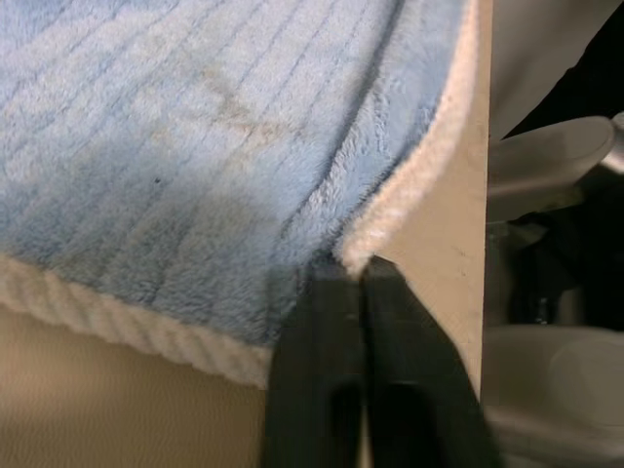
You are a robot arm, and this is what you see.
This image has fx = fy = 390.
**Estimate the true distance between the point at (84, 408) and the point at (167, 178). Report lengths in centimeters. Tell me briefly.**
Around 5.4 centimetres, point to point.

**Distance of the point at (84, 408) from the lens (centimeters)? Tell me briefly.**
Looks like 8.1 centimetres.

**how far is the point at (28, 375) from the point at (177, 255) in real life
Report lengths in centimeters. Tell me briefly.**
Somewhere around 4.0 centimetres.

